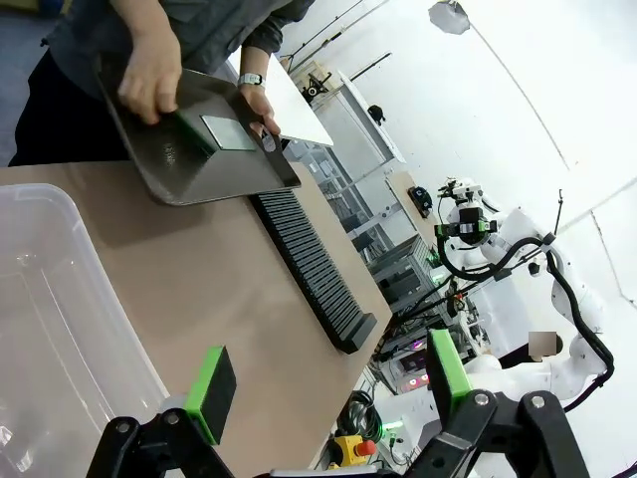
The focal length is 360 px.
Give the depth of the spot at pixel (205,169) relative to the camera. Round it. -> From the viewpoint of this photo, the spot at pixel (205,169) is 0.53 meters away.
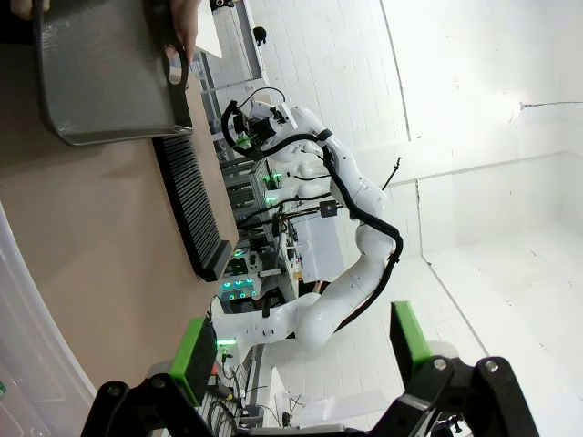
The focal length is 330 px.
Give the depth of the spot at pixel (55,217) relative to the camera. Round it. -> From the viewpoint of this photo, the spot at pixel (55,217) is 0.33 meters away.
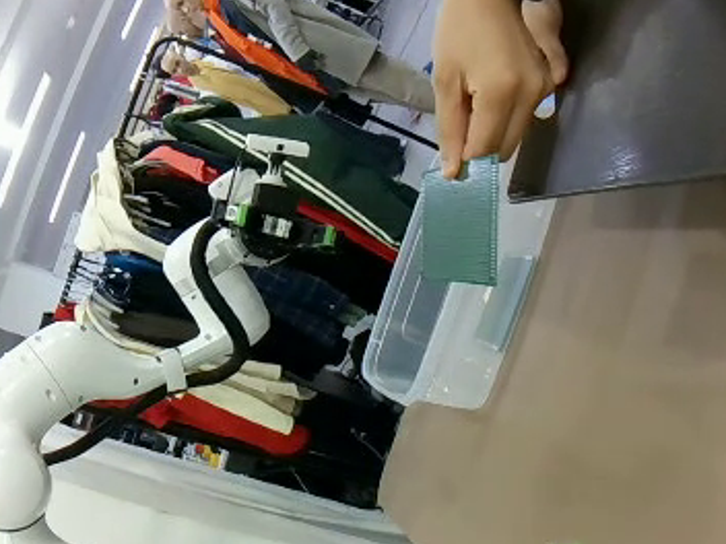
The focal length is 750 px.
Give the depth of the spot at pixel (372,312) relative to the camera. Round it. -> From the viewpoint of this photo, the spot at pixel (372,312) is 2.07 meters away.
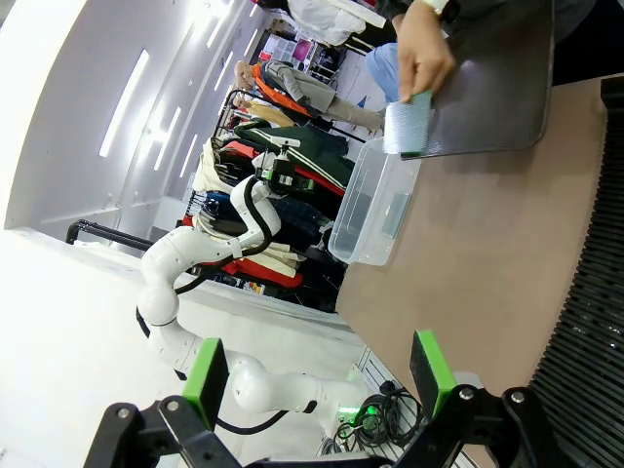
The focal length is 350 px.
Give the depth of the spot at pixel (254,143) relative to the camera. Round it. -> From the viewpoint of this photo, the spot at pixel (254,143) is 1.90 meters away.
